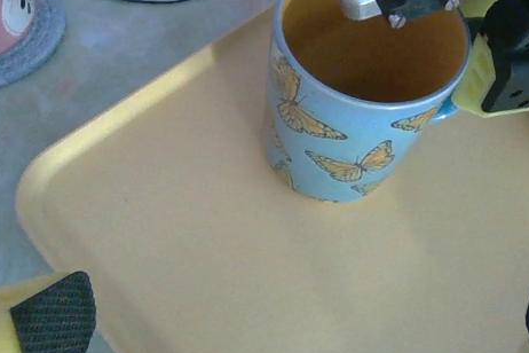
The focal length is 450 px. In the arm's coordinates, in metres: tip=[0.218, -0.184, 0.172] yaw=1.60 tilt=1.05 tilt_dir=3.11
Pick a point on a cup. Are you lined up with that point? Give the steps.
Cup: pixel (337, 139)
Spot straight below the gripper: (276, 341)
Offset right in the image ≈ 0.021 m
Offset up in the image ≈ 0.078 m
Image right, in the arm's axes = (cos(yaw), sin(yaw)) = (cos(1.60), sin(1.60)) = (-0.029, 1.000)
Image up, in the arm's axes = (-sin(yaw), cos(yaw)) = (-1.000, -0.029)
Move = offset right × image right + offset up × image up = 0.021 × (-0.029, 1.000) + 0.078 × (-1.000, -0.029) = (-0.079, 0.019) m
Target = tip + move = (0.218, -0.184) + (-0.079, 0.019) = (0.139, -0.165) m
Distance to move = √((-0.079)² + 0.019²) = 0.081 m
Lined up (within 0.02 m)? 0.081 ≥ 0.02, so no
